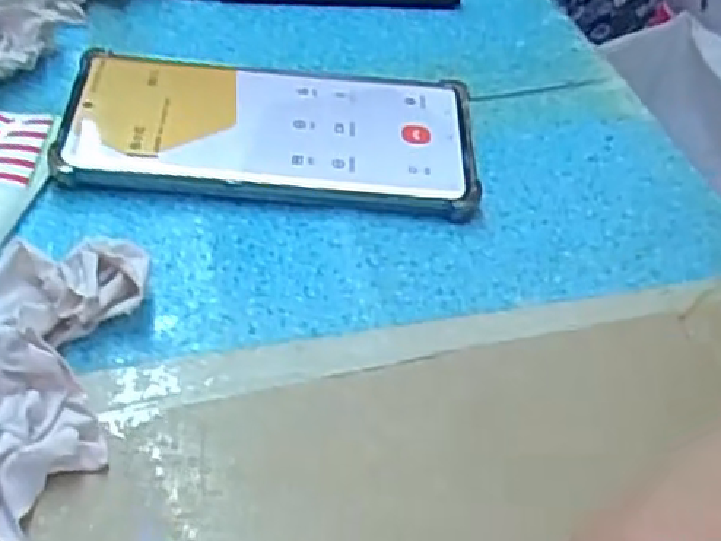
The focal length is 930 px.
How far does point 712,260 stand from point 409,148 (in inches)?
4.96

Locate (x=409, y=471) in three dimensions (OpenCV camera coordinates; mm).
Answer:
(15, 62, 288)

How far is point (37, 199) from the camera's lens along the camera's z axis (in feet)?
1.152

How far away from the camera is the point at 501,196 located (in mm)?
382

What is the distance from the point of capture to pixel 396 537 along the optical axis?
0.273m

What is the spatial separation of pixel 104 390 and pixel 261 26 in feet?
0.761

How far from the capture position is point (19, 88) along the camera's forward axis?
0.402 metres

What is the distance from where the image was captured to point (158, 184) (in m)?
0.359

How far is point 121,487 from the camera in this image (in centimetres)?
27.1

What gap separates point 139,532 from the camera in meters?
0.261

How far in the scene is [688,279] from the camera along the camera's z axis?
14.04 inches

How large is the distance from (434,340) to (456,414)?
0.030m

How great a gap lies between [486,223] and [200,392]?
0.450 ft

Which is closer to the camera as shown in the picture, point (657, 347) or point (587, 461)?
point (587, 461)

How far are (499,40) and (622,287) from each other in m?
0.168

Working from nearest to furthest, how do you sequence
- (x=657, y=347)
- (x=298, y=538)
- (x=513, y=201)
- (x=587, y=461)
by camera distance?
(x=298, y=538), (x=587, y=461), (x=657, y=347), (x=513, y=201)

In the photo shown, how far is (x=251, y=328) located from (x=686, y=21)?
0.588m

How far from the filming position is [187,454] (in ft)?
0.920

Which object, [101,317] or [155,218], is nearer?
[101,317]

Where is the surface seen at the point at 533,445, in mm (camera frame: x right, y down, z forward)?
(55, 55, 298)

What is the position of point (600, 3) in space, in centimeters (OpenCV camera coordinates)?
(19.2, -21.4, 75.3)

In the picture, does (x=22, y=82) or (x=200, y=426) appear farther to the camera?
(x=22, y=82)

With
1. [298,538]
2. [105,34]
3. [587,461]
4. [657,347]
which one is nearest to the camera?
[298,538]
